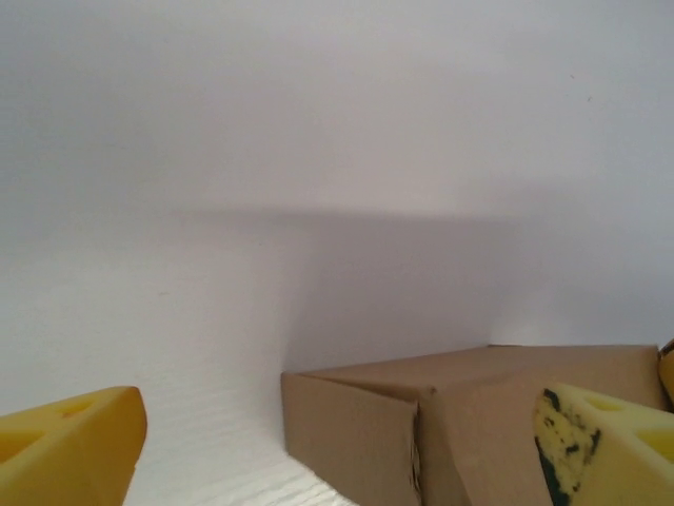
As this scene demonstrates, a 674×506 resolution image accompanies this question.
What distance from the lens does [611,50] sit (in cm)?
41.5

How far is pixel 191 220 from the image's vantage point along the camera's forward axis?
19.1 cm

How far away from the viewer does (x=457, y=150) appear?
0.287 metres

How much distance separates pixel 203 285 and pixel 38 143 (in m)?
0.087

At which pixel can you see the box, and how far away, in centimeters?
(463, 416), 13.6 centimeters

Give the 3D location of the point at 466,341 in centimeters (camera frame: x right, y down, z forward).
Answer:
(8.8, 5.8, 27.2)

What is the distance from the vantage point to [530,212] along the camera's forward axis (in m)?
0.321

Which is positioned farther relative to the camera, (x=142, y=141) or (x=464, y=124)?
(x=464, y=124)

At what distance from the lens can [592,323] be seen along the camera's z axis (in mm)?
348

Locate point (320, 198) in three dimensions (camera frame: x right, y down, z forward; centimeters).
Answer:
(-0.7, -3.0, 22.8)

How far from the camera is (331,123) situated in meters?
0.236

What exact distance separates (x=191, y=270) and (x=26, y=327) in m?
0.065

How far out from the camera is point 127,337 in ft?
0.570

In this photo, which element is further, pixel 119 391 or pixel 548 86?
pixel 548 86

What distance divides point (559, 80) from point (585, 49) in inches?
2.51

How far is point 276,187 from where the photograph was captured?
0.705ft

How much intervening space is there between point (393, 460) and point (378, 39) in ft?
0.785

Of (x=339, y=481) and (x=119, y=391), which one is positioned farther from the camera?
(x=339, y=481)
